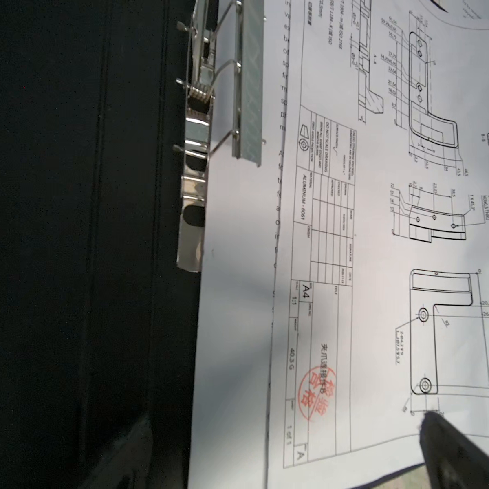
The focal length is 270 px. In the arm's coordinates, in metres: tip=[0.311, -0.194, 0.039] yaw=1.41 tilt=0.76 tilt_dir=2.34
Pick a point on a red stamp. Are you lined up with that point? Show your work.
Red stamp: at (315, 394)
Going straight down, the gripper lands at: (253, 401)
Gap right in the image ≈ 0.031 m
Gap up in the image ≈ -0.002 m
Image right, in the arm's axes = (cos(yaw), sin(yaw)) = (cos(1.41), sin(1.41)) = (0.160, 0.987)
Image up, in the arm's axes = (-sin(yaw), cos(yaw)) = (-0.987, 0.160)
Move = gap right * image right + gap up * image up = 0.031 * (0.160, 0.987) + (-0.002) * (-0.987, 0.160) = (0.007, 0.030) m
Target = tip + move = (0.311, -0.194) + (0.007, 0.030) = (0.318, -0.164) m
Distance to move = sqrt(0.007^2 + 0.030^2) = 0.031 m
Lined up (within 0.02 m)? 0.031 >= 0.02, so no
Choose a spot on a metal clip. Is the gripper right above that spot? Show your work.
Metal clip: at (199, 127)
Going straight down, the gripper lands at: (253, 401)
Gap right in the image ≈ -0.026 m
Gap up in the image ≈ 0.105 m
Image right, in the arm's axes = (cos(yaw), sin(yaw)) = (cos(1.41), sin(1.41)) = (0.160, 0.987)
Image up, in the arm's axes = (-sin(yaw), cos(yaw)) = (-0.987, 0.160)
Move = gap right * image right + gap up * image up = -0.026 * (0.160, 0.987) + 0.105 * (-0.987, 0.160) = (-0.108, -0.009) m
Target = tip + move = (0.311, -0.194) + (-0.108, -0.009) = (0.203, -0.203) m
Distance to move = sqrt((-0.108)^2 + (-0.009)^2) = 0.108 m
Lined up (within 0.02 m)? 0.108 >= 0.02, so no
